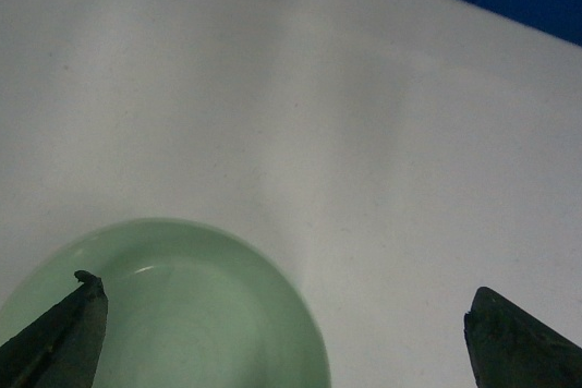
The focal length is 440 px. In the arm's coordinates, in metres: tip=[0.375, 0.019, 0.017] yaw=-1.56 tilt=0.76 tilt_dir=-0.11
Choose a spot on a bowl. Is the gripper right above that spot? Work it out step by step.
Bowl: pixel (208, 351)
Where the gripper would land: (247, 295)
Gap right in the picture ≈ -0.016 m
Gap up in the picture ≈ -0.024 m
Picture right, in the arm's axes = (cos(yaw), sin(yaw)) = (cos(-1.56), sin(-1.56)) = (0.011, -1.000)
Picture up, in the arm's axes = (-sin(yaw), cos(yaw)) = (1.000, 0.011)
Move = gap right × picture right + gap up × picture up = -0.016 × (0.011, -1.000) + (-0.024) × (1.000, 0.011) = (-0.024, 0.016) m
Goal = tip + move = (0.375, 0.019) + (-0.024, 0.016) = (0.351, 0.035) m
Distance to move = √((-0.024)² + 0.016²) = 0.029 m
Lined up (within 0.02 m)? 0.029 ≥ 0.02, so no
